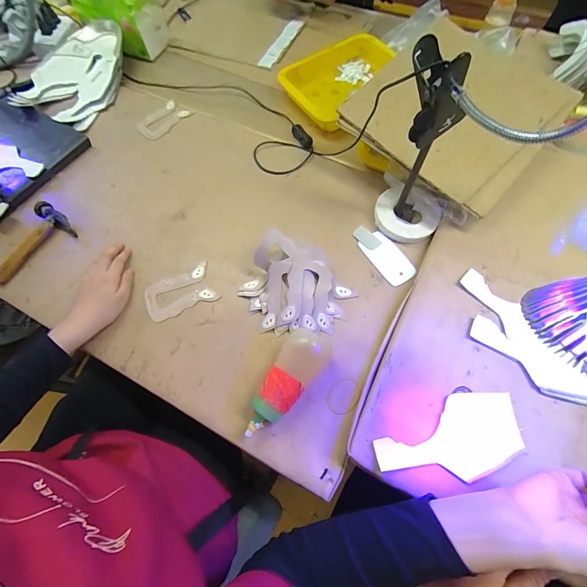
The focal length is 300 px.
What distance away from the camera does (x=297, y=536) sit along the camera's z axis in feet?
1.085

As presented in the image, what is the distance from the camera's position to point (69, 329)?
42.1 cm

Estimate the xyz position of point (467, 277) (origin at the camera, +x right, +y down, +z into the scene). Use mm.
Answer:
(259, -23, 460)

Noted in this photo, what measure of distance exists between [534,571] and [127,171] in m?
0.802

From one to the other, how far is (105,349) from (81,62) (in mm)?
692

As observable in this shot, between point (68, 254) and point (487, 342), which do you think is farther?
point (68, 254)

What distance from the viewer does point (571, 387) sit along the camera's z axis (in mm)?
387

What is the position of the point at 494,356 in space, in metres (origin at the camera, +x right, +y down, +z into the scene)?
(0.272, 0.087, 0.412)

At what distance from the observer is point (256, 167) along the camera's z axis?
0.603 meters

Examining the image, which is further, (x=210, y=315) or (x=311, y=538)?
(x=210, y=315)

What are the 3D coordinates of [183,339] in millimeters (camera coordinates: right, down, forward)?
(-169, 72, 462)

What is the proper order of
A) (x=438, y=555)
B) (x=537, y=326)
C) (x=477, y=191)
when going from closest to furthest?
(x=537, y=326)
(x=438, y=555)
(x=477, y=191)

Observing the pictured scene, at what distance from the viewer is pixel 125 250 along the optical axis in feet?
1.716

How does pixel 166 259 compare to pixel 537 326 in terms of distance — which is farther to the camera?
pixel 166 259

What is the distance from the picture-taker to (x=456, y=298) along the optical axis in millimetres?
451

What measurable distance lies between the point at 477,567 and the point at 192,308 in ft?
1.478

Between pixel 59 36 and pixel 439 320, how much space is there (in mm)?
1021

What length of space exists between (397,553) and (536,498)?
12.9 centimetres

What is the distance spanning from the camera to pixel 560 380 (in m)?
0.391

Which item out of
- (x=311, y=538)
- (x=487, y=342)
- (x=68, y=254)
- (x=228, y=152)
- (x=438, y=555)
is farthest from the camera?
(x=228, y=152)

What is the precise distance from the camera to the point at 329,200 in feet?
1.883

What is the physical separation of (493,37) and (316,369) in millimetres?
677

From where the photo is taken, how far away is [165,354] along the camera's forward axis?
449 millimetres
